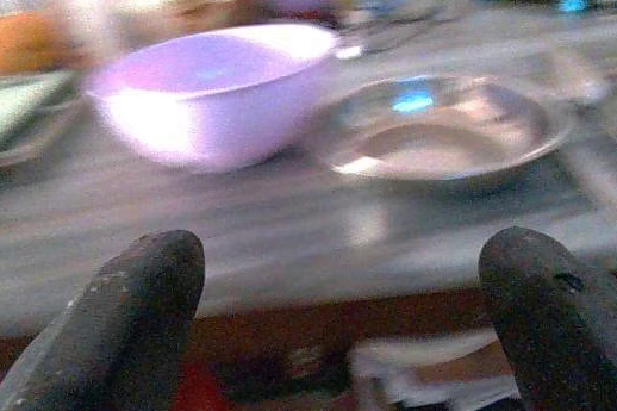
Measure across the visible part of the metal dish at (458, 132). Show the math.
Real span: about 13.2 cm
Edges: (317, 132), (569, 132)
Apparent span = 569 - 317 = 252 px
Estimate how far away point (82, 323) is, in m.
0.064
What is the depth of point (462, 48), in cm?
46.8
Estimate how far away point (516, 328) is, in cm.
8.4
